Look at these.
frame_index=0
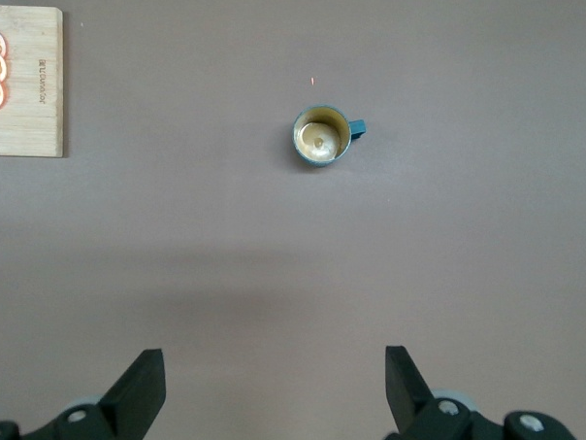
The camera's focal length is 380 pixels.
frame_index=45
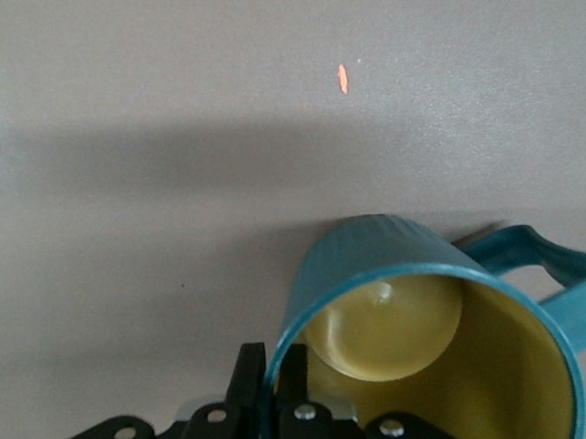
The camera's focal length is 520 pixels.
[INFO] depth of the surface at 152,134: 9 inches
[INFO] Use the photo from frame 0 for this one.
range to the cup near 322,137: 24 inches
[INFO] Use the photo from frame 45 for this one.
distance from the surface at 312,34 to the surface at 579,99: 4 inches
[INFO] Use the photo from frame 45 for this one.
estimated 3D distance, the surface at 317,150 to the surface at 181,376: 5 inches
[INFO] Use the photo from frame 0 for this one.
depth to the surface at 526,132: 24 inches
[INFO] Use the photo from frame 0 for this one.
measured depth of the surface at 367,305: 25 inches
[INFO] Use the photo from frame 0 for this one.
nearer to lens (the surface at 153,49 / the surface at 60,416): the surface at 60,416
